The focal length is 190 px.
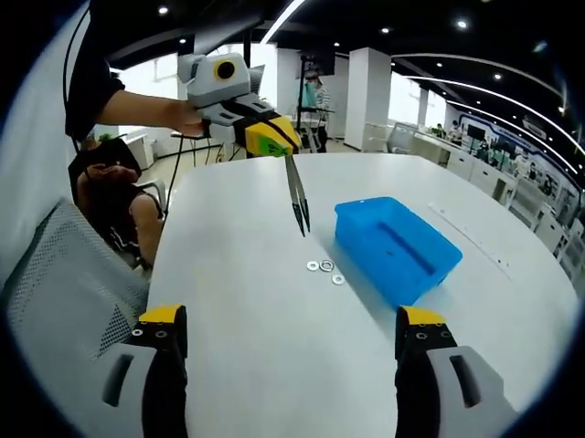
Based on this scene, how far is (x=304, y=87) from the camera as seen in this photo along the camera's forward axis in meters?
1.51

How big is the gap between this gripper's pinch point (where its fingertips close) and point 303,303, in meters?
0.07

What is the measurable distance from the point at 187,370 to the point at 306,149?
242.5 cm

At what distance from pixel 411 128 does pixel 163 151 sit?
473.4cm

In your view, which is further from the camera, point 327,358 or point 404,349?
point 327,358

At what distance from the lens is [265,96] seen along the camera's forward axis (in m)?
3.54

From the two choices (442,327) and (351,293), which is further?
(351,293)

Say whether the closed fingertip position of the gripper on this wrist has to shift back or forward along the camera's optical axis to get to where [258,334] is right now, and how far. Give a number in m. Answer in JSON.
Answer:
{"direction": "forward", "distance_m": 0.037}

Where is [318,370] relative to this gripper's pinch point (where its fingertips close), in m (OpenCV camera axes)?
(0.018, 0.069, 0.006)

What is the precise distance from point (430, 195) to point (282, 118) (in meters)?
0.48

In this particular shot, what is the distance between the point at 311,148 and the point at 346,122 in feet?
7.99

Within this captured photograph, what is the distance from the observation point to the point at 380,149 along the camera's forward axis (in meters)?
3.28

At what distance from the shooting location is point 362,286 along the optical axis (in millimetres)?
213

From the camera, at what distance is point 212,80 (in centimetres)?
16.0

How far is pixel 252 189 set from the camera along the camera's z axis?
0.42 meters

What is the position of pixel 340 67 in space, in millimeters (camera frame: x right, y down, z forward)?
(1136, -3771, 3476)

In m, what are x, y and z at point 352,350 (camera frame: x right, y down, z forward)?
(0.055, 0.121, 0.147)

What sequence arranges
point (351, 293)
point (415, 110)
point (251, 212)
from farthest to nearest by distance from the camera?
point (415, 110) → point (251, 212) → point (351, 293)

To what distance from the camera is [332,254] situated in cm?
25.9

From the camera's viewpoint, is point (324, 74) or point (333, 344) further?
point (324, 74)

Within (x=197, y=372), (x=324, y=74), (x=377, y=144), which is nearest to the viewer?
(x=197, y=372)

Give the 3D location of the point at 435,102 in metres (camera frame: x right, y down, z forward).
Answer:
(4.423, -3.755, 3.900)

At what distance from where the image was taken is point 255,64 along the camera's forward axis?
10.031ft

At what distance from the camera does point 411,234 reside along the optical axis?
263 mm

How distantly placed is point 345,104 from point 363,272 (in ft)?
16.32

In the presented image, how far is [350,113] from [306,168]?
4117 mm

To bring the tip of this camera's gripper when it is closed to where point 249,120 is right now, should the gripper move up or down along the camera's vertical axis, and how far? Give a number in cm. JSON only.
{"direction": "up", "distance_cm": 16.4}
